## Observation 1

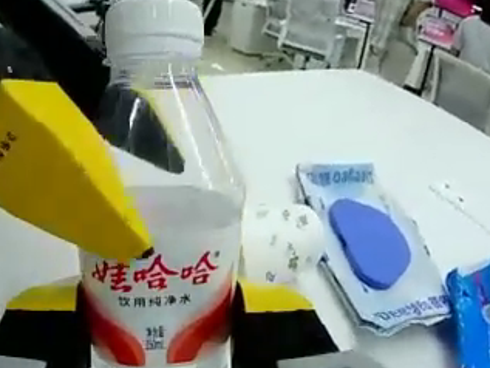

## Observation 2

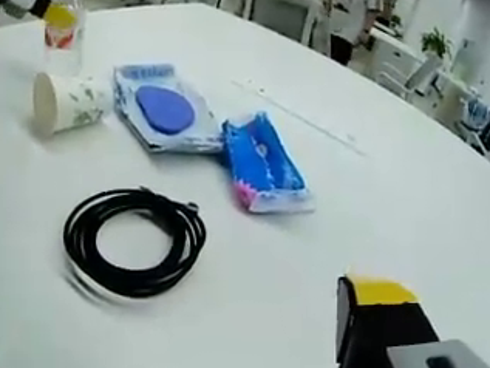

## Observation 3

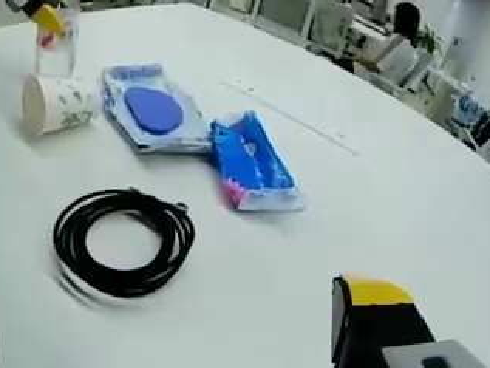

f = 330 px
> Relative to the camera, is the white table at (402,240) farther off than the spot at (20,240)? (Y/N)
Y
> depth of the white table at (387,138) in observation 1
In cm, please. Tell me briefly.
It's about 56.1 centimeters away.
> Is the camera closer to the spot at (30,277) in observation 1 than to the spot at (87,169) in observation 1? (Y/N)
N
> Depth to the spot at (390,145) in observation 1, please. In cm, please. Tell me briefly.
Around 53.3 centimeters.
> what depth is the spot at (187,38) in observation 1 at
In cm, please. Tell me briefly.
Depth: 8.8 centimeters.
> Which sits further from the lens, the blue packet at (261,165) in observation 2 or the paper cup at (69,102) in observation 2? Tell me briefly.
The blue packet is farther.
